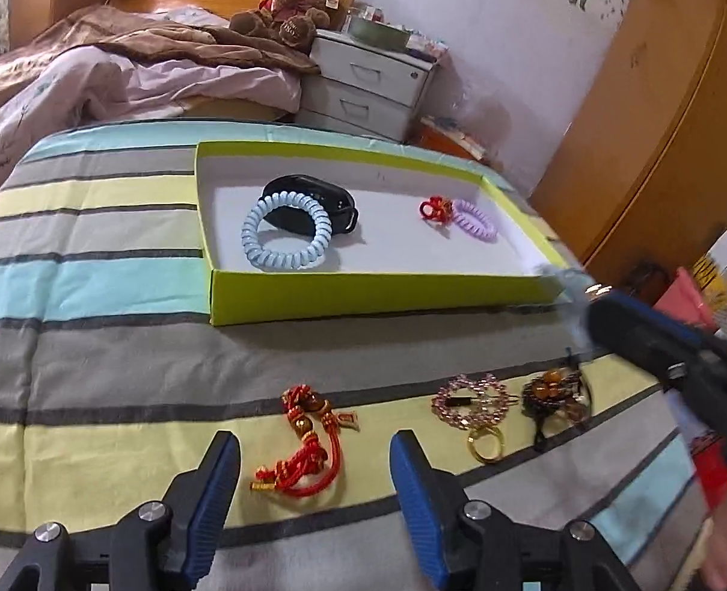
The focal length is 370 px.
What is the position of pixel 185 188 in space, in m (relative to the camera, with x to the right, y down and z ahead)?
(-0.127, -0.082, 0.240)

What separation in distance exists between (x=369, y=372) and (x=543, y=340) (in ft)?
0.497

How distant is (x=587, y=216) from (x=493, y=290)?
0.960 metres

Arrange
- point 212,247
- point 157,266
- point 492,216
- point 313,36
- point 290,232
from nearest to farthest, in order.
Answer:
point 157,266
point 212,247
point 290,232
point 492,216
point 313,36

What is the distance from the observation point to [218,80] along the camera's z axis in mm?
753

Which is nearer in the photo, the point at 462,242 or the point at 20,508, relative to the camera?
the point at 20,508

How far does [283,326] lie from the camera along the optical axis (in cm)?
17.9

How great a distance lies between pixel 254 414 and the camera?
0.463 feet

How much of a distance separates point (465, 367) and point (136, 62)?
0.903 metres

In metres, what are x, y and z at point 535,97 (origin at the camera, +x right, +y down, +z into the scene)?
(0.766, -0.879, 1.322)

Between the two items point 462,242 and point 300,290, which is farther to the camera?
point 462,242

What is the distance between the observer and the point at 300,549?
0.108 meters

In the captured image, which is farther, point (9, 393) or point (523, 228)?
point (523, 228)

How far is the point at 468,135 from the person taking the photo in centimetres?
148.3

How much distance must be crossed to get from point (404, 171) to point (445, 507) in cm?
30.1

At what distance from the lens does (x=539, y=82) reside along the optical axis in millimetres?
1275

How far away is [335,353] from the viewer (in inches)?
7.03

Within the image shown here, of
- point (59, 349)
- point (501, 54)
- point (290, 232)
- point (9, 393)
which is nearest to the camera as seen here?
point (9, 393)

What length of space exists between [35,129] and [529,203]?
173.8 cm

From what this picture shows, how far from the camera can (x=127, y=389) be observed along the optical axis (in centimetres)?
12.5

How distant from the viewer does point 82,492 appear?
0.294ft

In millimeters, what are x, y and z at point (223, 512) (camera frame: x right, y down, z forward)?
(-37, 59, 83)

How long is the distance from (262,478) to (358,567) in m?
0.051
